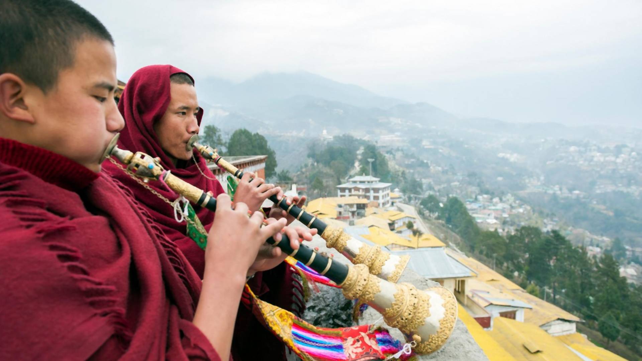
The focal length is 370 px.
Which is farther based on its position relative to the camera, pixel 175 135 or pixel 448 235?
pixel 448 235

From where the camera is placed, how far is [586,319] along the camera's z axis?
105ft

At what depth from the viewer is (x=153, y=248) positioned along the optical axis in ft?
3.31

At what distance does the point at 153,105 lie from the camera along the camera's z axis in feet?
7.16

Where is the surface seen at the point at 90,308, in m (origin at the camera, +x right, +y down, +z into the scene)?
(-0.49, 0.27, 0.78)

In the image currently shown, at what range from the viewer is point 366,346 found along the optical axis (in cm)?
190

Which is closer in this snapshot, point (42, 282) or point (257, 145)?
point (42, 282)

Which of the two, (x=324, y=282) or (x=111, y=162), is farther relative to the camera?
(x=324, y=282)

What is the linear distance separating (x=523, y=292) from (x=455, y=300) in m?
32.1

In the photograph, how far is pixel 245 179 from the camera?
2.40 meters

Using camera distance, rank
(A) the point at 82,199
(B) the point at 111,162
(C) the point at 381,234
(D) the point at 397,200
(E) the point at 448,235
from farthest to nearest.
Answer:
(D) the point at 397,200, (E) the point at 448,235, (C) the point at 381,234, (B) the point at 111,162, (A) the point at 82,199

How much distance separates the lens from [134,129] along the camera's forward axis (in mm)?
2125

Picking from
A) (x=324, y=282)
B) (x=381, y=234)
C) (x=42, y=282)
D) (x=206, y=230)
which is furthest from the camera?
(x=381, y=234)

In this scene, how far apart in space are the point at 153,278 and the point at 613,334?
123 feet

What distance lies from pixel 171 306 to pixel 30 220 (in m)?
0.42

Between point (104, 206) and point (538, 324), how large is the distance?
26382 mm

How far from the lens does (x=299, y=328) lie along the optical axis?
179 centimetres

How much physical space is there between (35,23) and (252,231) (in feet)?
2.42

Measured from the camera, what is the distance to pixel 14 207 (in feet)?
2.49

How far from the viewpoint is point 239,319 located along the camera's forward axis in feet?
6.35

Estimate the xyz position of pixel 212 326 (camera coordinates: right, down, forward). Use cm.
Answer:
(-29, 39, 97)

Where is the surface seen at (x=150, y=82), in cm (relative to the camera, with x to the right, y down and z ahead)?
(-102, -59, 220)

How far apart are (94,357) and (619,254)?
3043 inches
